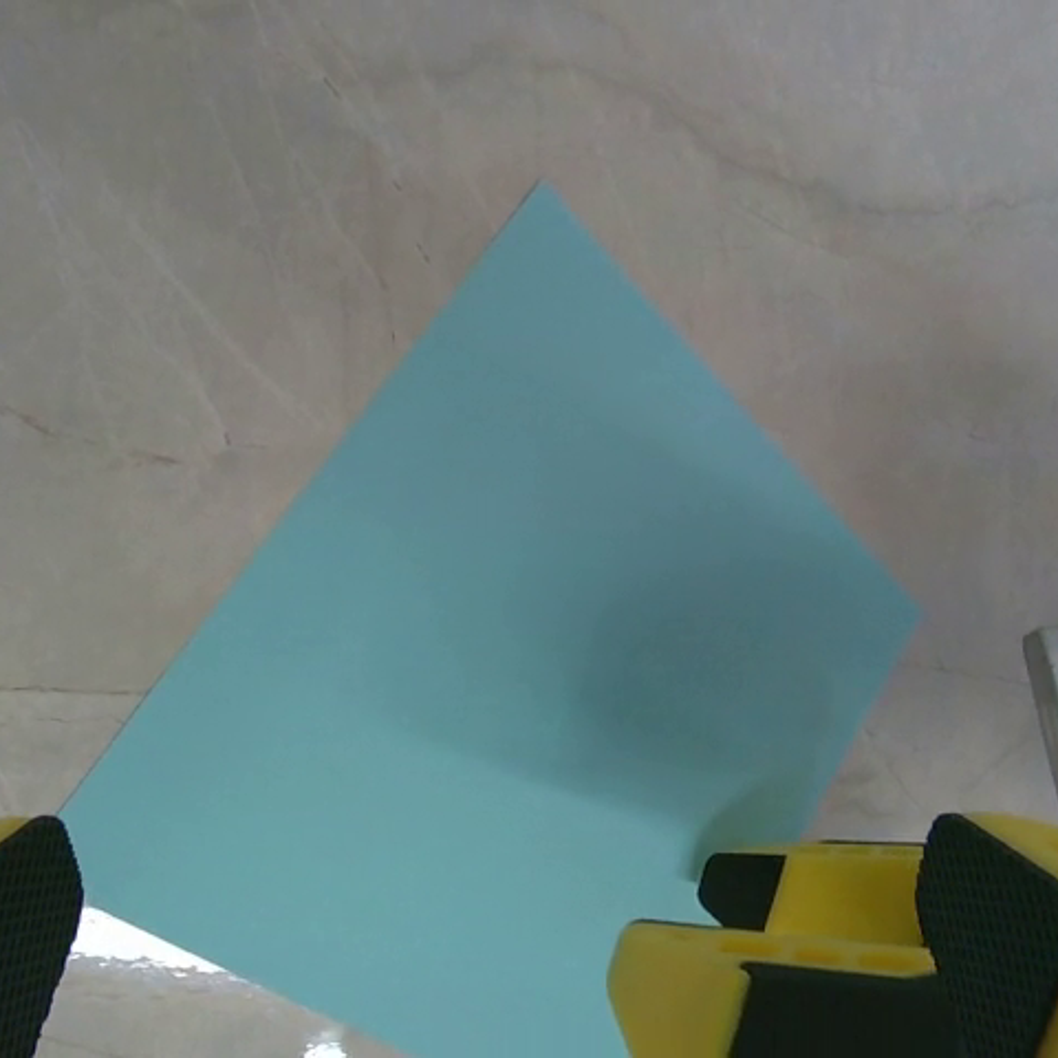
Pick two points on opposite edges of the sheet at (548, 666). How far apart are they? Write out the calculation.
Actual size: about 19.0 cm
Endpoints: (294, 1000), (742, 413)
Size in the image = sqrt((742 - 294)^2 + (1000 - 413)^2) = 738 px
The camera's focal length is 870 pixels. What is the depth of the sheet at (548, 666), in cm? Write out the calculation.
Depth = focal length * actual size / size in the image = 870 * 19.0 / 738 = 22.4 cm
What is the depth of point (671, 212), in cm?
22.9
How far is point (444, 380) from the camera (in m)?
0.204
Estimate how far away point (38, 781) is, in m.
0.170
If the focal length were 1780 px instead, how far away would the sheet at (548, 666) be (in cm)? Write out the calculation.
Depth = focal length * actual size / size in the image = 1780 * 19.0 / 738 = 45.8 cm
